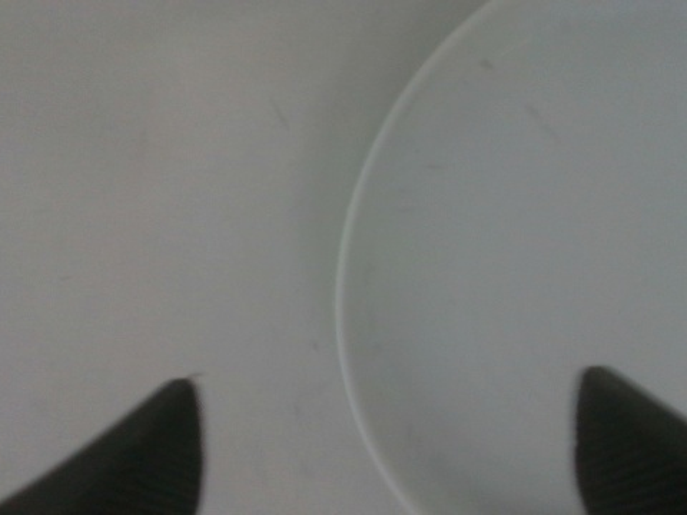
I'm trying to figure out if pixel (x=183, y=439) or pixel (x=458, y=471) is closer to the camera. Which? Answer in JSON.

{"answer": "pixel (x=183, y=439)"}

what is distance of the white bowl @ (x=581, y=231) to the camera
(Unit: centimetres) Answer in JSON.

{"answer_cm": 18.7}

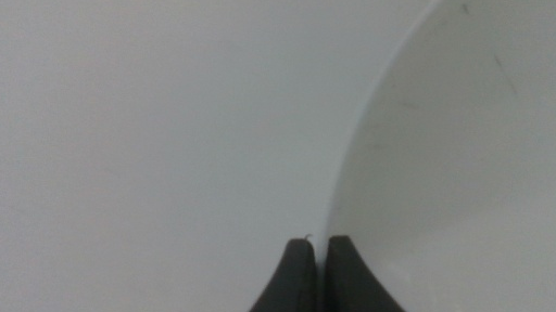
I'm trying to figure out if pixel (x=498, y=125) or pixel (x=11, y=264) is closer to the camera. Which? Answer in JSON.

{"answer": "pixel (x=498, y=125)"}

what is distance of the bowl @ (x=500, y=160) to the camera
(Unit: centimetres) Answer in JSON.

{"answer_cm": 14.8}

